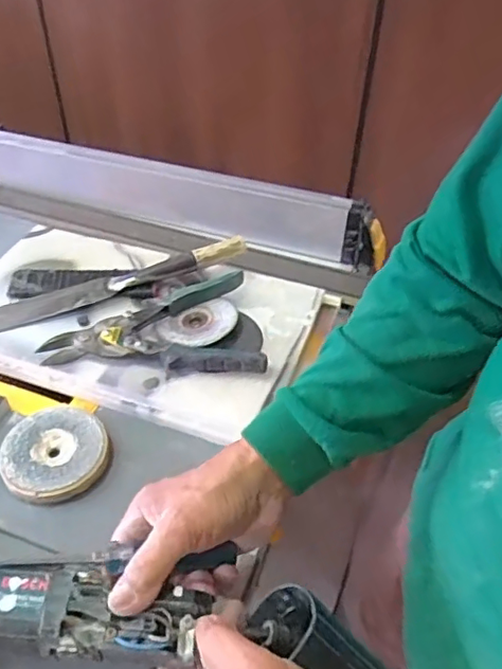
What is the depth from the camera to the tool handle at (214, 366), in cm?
61.7
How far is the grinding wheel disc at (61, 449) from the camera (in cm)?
57.3
